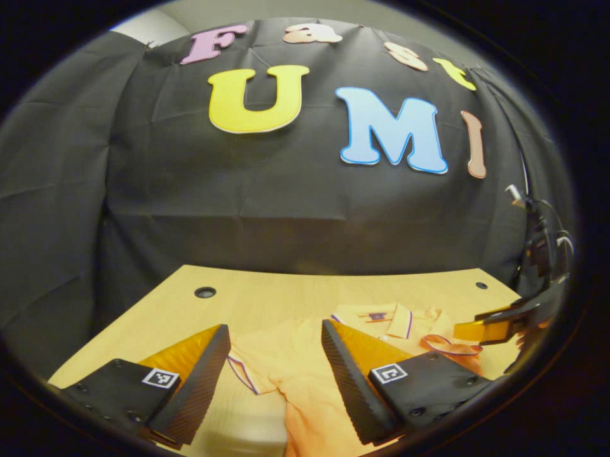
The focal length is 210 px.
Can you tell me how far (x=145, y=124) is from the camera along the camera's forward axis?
375 mm

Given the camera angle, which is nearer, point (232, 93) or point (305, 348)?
point (305, 348)

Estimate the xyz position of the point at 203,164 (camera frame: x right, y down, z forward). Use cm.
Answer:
(-24.4, -18.2, 43.0)

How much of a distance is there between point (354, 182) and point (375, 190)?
0.055 metres

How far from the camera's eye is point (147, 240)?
18.22 inches

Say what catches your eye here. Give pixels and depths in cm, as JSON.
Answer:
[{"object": "table", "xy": [260, 292], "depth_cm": 34.7}]

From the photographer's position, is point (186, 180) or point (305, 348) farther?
point (186, 180)

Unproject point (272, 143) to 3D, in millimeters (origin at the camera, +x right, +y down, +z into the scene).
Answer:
(-70, -226, 433)

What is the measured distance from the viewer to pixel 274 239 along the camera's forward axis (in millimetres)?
474

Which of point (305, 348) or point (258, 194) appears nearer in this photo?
point (305, 348)

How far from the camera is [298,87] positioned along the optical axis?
15.15 inches

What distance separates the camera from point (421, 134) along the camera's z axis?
0.427 m

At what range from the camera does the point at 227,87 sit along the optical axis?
0.370 m

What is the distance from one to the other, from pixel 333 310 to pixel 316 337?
0.255 feet

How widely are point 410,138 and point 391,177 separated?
0.482ft

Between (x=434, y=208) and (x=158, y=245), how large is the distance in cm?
78.7

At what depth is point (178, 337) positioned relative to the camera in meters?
0.193

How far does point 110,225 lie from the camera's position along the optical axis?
427 mm
